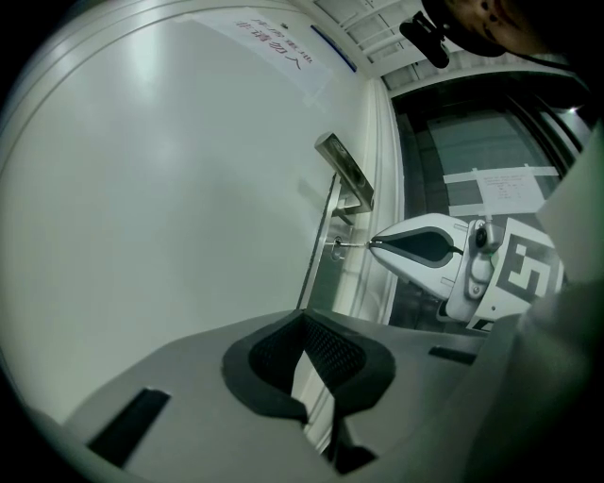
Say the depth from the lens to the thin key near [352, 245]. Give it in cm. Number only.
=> 24.7
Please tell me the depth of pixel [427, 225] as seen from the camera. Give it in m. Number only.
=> 0.134
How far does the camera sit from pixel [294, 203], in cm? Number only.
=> 18.5
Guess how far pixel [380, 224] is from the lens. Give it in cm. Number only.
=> 27.9
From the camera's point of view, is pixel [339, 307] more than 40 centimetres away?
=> no
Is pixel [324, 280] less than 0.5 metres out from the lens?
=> yes
